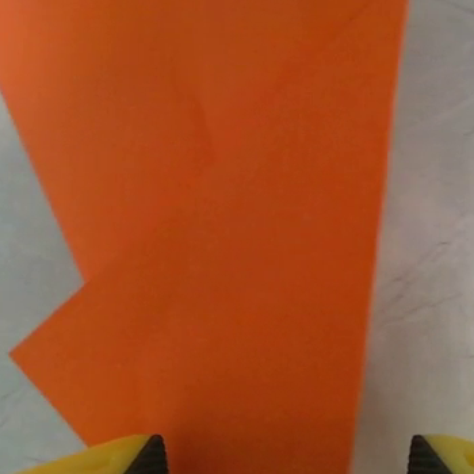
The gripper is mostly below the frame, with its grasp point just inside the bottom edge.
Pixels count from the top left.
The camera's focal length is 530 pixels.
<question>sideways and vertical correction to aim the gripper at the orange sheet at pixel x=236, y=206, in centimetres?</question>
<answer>left: 1.2 and up: 2.6</answer>
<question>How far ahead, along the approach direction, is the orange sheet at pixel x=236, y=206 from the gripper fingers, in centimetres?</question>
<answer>5.8</answer>
